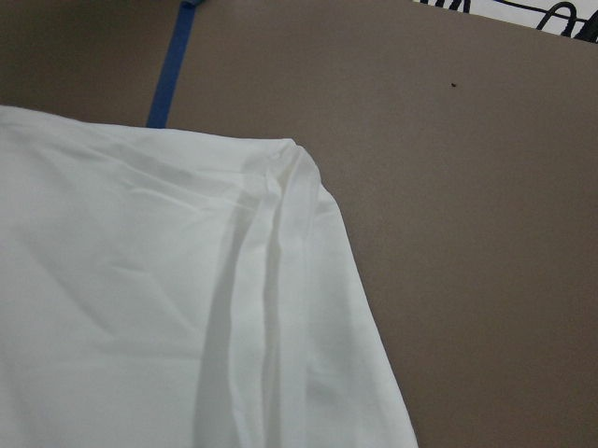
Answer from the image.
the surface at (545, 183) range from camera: 0.28 m
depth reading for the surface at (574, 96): 0.32 m
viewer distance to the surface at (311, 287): 0.22 m
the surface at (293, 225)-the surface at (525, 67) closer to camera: The surface at (293, 225)
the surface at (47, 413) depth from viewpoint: 0.17 m
